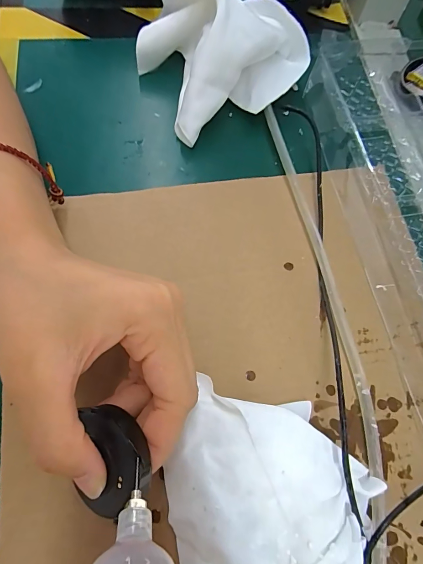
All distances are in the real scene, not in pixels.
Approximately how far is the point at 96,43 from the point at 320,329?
0.29m

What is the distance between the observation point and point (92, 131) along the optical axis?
0.26m

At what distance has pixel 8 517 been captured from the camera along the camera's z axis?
14.6 cm

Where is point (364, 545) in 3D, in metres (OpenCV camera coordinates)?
(0.073, 0.126, 0.144)

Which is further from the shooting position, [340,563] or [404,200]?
[404,200]

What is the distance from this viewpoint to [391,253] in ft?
0.72

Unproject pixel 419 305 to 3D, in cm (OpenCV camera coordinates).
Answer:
(12.9, 1.7, 20.8)

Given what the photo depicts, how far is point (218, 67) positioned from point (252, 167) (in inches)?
2.58

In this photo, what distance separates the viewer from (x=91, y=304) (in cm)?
12.4

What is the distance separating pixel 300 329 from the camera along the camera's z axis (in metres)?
0.20

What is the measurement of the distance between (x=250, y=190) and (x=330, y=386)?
14.0cm

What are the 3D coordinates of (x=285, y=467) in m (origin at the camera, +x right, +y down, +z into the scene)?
(0.035, 0.088, 0.145)

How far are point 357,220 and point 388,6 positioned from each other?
0.21 meters

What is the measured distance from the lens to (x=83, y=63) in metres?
0.29

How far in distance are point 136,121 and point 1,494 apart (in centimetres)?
25.9

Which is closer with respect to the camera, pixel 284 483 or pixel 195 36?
pixel 284 483

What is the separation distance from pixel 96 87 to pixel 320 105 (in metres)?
0.18

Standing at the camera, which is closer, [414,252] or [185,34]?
[414,252]

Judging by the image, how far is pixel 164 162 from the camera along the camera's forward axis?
25.0cm

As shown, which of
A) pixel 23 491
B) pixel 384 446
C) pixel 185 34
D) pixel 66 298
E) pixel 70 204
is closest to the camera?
pixel 66 298

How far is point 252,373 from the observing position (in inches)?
7.26

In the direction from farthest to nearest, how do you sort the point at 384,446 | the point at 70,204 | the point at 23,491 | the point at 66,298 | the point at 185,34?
the point at 185,34 > the point at 70,204 > the point at 384,446 > the point at 23,491 > the point at 66,298

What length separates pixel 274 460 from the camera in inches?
5.73
